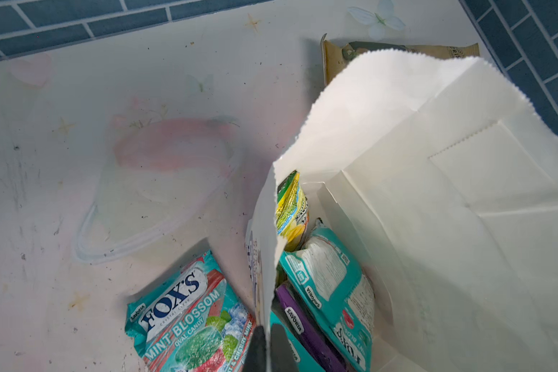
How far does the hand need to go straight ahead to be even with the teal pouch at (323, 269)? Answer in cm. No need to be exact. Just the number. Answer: 12
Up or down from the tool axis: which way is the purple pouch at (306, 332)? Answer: down
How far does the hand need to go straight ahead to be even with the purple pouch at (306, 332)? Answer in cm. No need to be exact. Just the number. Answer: 8
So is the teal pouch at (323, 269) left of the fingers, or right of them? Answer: right
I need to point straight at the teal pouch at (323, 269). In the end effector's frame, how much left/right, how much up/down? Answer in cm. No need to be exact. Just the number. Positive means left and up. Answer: -6, -8
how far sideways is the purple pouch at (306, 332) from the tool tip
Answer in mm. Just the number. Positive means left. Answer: -38
